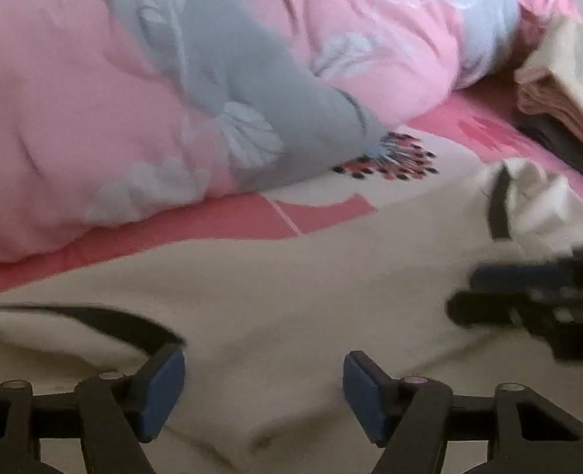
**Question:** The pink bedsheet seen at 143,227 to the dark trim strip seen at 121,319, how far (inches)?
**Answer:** 3.9

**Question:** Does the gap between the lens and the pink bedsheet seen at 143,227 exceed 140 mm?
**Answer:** Yes

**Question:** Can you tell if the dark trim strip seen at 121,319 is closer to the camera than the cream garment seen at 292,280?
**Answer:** Yes

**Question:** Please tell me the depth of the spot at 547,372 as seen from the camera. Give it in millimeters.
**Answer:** 183

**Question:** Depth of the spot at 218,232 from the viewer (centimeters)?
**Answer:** 25.4

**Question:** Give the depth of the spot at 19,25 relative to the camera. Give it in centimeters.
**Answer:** 18.1

